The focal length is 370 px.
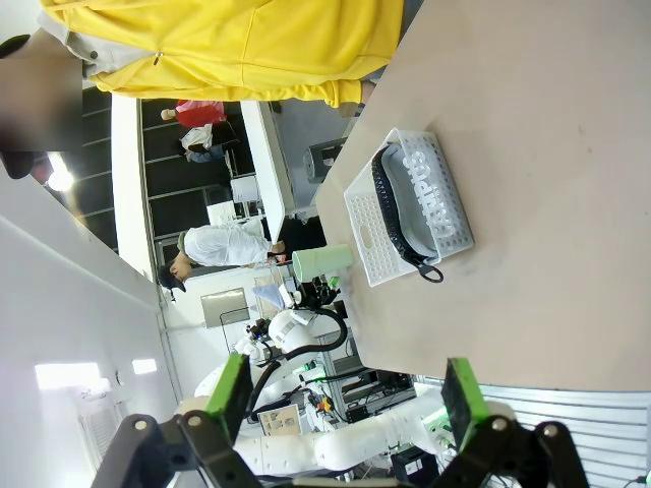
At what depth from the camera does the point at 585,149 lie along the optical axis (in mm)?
299

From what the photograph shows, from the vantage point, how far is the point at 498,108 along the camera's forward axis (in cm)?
40.3

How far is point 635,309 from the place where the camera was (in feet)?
0.880

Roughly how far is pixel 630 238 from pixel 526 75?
216 mm

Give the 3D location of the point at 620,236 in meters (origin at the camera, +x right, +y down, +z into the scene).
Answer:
(0.293, -0.019, 0.276)

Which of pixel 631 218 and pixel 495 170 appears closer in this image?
pixel 631 218

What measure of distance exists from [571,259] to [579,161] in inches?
4.32

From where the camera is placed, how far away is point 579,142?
0.304 meters

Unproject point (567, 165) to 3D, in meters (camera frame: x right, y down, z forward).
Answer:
(0.264, -0.096, 0.327)

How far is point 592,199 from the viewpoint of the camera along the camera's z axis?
1.002 ft

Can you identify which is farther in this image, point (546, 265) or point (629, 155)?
point (546, 265)

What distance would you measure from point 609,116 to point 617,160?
0.043m

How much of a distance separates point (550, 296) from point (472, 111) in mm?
263

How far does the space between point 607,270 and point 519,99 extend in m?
0.221

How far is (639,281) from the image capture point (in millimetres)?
261

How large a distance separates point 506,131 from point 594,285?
212 millimetres

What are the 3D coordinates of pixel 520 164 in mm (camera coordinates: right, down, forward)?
(243, -111, 397)

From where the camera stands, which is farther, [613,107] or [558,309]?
[558,309]

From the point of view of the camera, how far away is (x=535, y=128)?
358 millimetres

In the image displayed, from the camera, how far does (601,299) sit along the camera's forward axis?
0.312 metres

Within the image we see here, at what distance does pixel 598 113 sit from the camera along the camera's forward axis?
0.273 m
